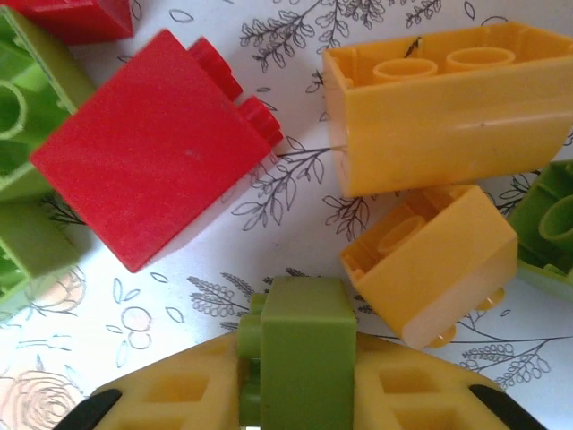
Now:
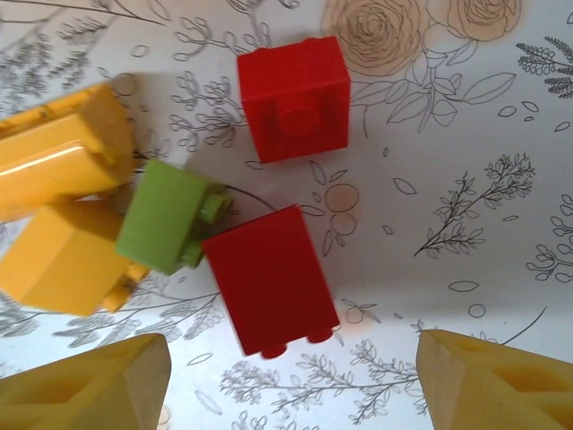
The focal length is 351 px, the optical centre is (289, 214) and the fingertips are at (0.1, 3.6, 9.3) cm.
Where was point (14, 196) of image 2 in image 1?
[411, 164]
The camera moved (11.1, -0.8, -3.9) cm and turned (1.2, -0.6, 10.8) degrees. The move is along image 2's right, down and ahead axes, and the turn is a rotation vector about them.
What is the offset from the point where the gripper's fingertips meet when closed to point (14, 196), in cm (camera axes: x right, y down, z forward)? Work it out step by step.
Match in image 1: (411, 164)
Lens distortion: small
With the camera's turn undone = (411, 164) rotated by (-1.2, 0.6, -10.8) degrees = (404, 149)
Disparity in x = 404 - 14 = 390 px
Pixels from centre = 404 - 289 = 115 px
Depth = (focal length * move right - pixels from centre * move ahead) / disparity = (351 * 11.1 - 115 * (-3.9)) / 390 = (3896.1 - (-448.5)) / 390 = 4344.6 / 390 = 11.1 cm
Right of the camera = (x - centre x) * depth / focal length = (14 - 289) * 11.1 / 351 = -8.7 cm
Down from the camera = (y - centre y) * depth / focal length = (196 - 214) * 11.1 / 351 = -0.6 cm
From the fingertips = (right, down, depth) - fingertips = (-8.7, -0.6, 11.1) - (0.1, 3.6, 9.3) = (-8.8, -4.2, 1.8) cm
Between the fingers? no
